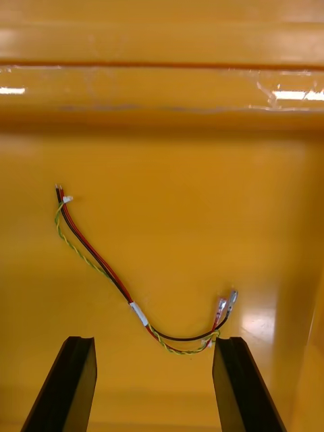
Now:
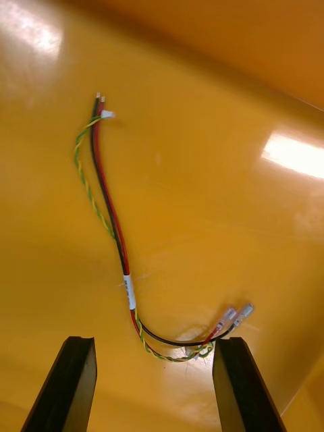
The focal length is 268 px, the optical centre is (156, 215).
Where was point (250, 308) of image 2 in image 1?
[235, 294]
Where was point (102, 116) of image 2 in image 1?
[64, 201]
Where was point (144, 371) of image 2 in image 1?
[176, 366]
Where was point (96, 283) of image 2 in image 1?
[112, 315]
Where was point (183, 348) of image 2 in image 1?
[197, 341]
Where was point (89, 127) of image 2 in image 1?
[59, 211]
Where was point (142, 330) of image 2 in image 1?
[160, 337]
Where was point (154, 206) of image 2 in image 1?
[130, 246]
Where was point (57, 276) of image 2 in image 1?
[82, 319]
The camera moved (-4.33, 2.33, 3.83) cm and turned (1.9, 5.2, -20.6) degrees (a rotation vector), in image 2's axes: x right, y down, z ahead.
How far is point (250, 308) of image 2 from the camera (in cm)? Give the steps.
In image 1: (235, 294)
Lens distortion: small
Without the rotation = (235, 294) rotated by (-1.9, -5.2, 20.6) degrees = (177, 321)
Parallax in x = 177 - 250 = -73 px
Pixels from centre = 177 - 156 = 21 px
Depth = (focal length * move right - pixels from centre * move ahead) / parallax = (268 * (-4.33) - 21 * 3.83) / (-73) = (-1160.44 - 80.43) / (-73) = -1240.87 / (-73) = 17.0 cm
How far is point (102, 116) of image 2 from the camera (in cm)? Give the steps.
In image 1: (64, 201)
Lens distortion: small
Without the rotation = (64, 201) rotated by (-1.9, -5.2, 20.6) degrees = (46, 173)
Parallax in y = 173 - 116 = 57 px
Pixels from centre = 173 - 215 = -42 px
Depth = (focal length * move down - pixels from centre * move ahead) / parallax = (268 * 2.33 - (-42) * 3.83) / 57 = (624.44 - (-160.86)) / 57 = 785.3 / 57 = 13.8 cm
